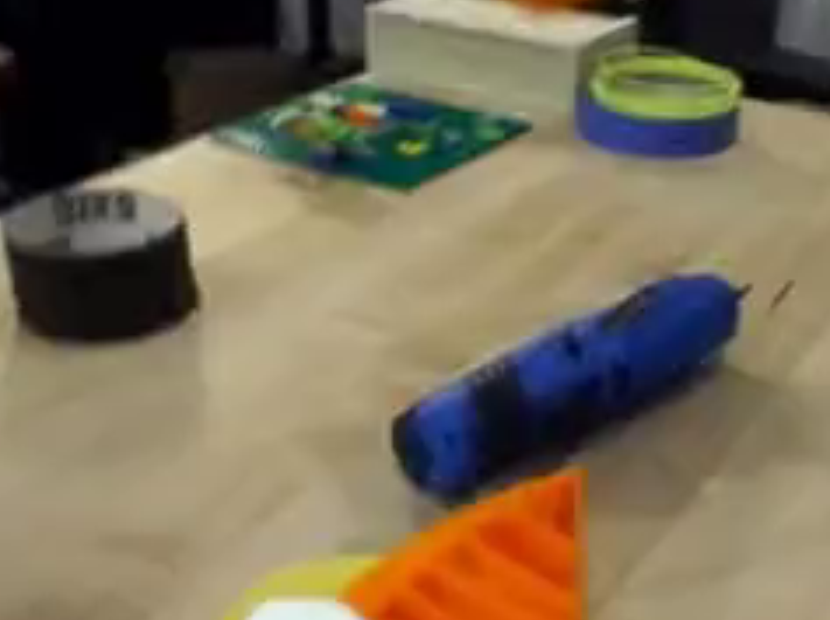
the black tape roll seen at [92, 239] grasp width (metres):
0.08
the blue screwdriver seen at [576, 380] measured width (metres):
0.05
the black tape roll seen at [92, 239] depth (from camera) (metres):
0.62
